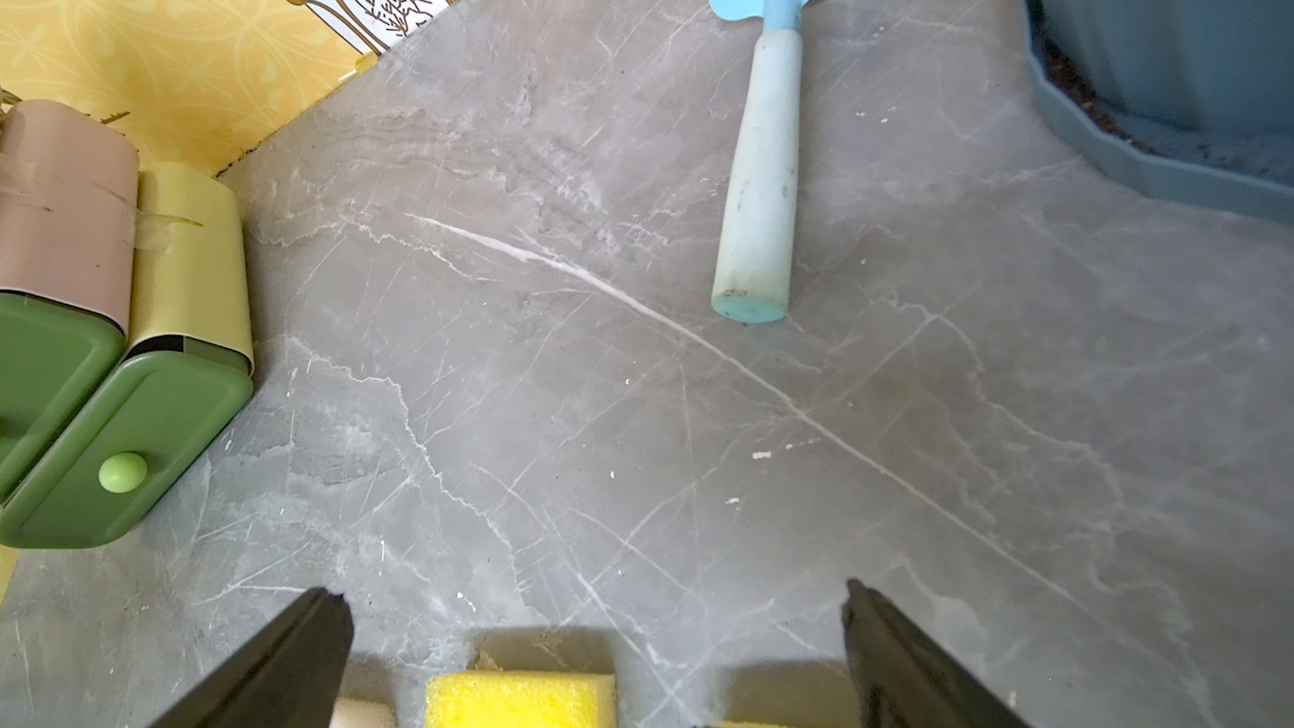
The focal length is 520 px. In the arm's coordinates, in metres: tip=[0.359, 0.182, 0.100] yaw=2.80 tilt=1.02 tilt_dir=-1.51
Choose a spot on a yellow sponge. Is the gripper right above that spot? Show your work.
Yellow sponge: at (513, 724)
Spot straight below the gripper: (742, 604)
Gap right in the image ≈ -0.077 m
Gap up in the image ≈ -0.036 m
Image right, in the arm's axes = (cos(yaw), sin(yaw)) = (cos(2.80), sin(2.80)) = (-0.942, 0.335)
Image up, in the arm's axes = (-sin(yaw), cos(yaw)) = (-0.335, -0.942)
Move = gap right × image right + gap up × image up = -0.077 × (-0.942, 0.335) + (-0.036) × (-0.335, -0.942) = (0.085, 0.008) m
Goal = tip + move = (0.359, 0.182) + (0.085, 0.008) = (0.444, 0.190) m
Distance to move = √(0.085² + 0.008²) = 0.085 m
Lined up (within 0.02 m)? 0.085 ≥ 0.02, so no
